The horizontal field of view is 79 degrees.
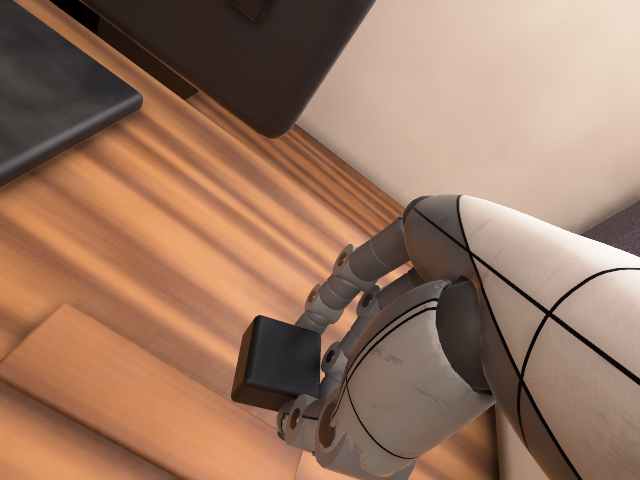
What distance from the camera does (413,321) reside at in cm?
8.6

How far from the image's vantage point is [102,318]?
247 mm

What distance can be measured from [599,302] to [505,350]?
1.6cm

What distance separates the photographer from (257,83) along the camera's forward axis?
0.211 meters

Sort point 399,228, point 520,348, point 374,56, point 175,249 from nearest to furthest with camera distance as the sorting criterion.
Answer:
1. point 520,348
2. point 399,228
3. point 175,249
4. point 374,56

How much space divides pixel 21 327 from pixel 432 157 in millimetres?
952

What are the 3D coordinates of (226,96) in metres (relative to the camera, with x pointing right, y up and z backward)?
(-0.053, 0.082, -0.220)

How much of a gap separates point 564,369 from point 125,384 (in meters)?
0.233

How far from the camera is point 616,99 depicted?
0.818 metres

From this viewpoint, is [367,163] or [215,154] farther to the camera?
[367,163]

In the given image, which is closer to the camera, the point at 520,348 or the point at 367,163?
the point at 520,348

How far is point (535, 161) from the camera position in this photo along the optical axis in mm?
942

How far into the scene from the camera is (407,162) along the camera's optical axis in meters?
1.036

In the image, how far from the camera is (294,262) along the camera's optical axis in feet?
1.201

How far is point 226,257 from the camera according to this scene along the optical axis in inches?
12.85

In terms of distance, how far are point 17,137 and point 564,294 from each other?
0.326 meters

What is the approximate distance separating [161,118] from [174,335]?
0.223 meters

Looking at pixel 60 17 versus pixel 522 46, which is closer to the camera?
pixel 60 17

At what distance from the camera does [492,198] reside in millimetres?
1031

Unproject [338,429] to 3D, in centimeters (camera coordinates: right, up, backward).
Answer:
(0.5, -5.1, -10.4)

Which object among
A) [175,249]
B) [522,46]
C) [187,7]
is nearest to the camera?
[187,7]

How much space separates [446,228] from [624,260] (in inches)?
1.63

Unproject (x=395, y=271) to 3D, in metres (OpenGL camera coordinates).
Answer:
(0.087, -0.036, -0.445)
